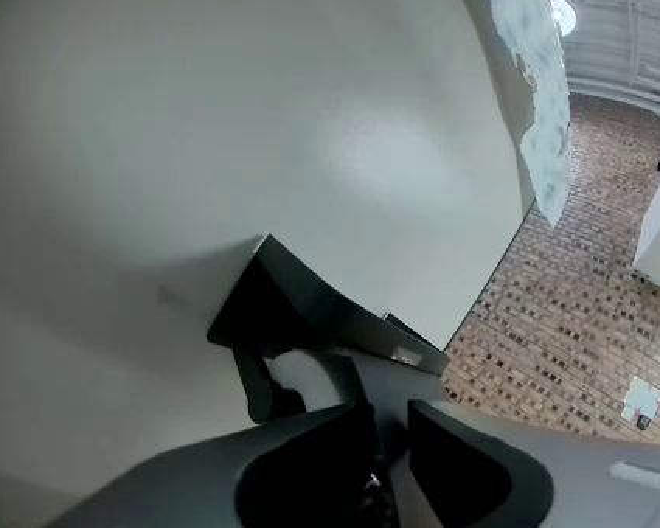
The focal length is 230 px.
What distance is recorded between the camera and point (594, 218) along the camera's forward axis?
1319 millimetres

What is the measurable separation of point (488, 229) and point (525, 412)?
1824mm

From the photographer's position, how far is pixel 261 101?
0.486 ft

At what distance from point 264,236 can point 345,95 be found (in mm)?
127

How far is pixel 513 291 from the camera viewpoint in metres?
1.630

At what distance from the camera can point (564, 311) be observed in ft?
4.088

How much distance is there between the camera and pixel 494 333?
1.586m

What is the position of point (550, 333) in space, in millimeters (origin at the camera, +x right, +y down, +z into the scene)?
(1709, 524, 1261)

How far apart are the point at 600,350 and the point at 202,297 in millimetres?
2265

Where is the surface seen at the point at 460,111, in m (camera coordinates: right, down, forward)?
(0.143, -0.189, 0.227)

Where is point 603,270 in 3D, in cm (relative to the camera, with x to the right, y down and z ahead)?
(222.1, -1.6, 111.2)

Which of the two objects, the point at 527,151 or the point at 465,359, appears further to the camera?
the point at 465,359

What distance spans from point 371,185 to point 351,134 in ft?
0.160

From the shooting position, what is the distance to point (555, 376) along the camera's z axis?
3.600ft

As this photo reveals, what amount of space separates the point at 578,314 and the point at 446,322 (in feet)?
6.257

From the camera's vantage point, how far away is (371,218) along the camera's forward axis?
0.222m

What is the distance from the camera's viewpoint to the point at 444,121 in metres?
0.222

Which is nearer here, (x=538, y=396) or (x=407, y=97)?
(x=407, y=97)

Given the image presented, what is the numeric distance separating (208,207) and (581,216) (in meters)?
2.772

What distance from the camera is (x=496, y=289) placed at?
1.744 metres

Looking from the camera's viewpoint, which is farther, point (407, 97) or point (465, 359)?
point (465, 359)

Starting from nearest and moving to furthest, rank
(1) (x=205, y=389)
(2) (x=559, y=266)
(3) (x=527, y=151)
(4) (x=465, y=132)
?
1. (1) (x=205, y=389)
2. (4) (x=465, y=132)
3. (3) (x=527, y=151)
4. (2) (x=559, y=266)

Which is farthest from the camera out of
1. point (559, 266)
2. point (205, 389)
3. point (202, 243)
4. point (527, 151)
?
point (559, 266)
